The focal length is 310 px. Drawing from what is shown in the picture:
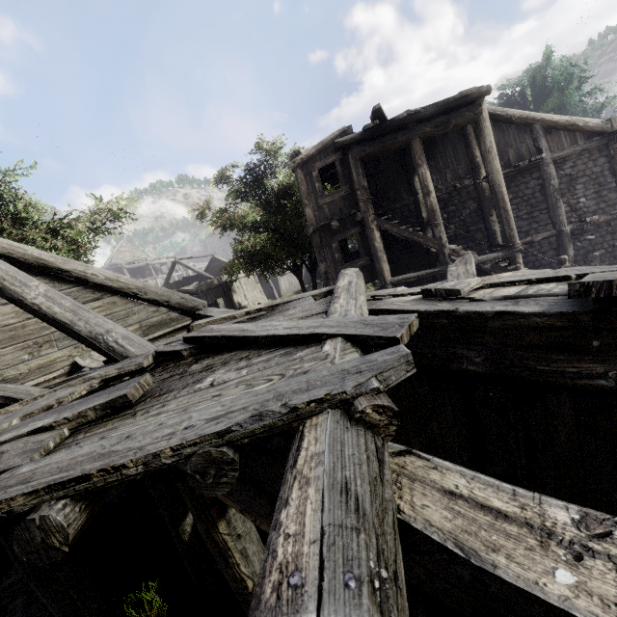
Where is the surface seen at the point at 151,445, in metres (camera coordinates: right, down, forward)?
(-0.74, 0.65, 1.46)

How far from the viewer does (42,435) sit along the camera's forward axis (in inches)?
80.9

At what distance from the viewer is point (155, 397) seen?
2.29 m

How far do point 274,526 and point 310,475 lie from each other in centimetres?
19

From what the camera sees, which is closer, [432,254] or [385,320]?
[385,320]

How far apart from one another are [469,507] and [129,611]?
7975 mm

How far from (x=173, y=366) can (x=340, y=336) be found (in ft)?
6.04

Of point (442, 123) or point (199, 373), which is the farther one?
point (442, 123)

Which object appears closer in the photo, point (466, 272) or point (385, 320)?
point (385, 320)

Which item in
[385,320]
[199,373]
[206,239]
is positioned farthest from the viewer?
[206,239]

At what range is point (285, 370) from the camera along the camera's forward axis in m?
2.00

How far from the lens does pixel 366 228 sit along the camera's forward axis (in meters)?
11.9

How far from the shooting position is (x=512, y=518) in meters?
1.11

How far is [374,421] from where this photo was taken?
54.0 inches

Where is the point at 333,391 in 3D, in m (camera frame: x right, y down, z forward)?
(0.12, 0.39, 1.45)

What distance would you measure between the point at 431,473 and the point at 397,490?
0.18m

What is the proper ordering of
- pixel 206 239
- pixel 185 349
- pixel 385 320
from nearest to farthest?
1. pixel 385 320
2. pixel 185 349
3. pixel 206 239

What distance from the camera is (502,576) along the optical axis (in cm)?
94

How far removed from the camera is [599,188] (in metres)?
12.1

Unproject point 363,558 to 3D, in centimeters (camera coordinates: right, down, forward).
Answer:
(15, 68, 84)

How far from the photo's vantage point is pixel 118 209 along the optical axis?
45.7ft

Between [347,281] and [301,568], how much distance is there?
3440 millimetres

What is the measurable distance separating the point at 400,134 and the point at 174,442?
12.4 m
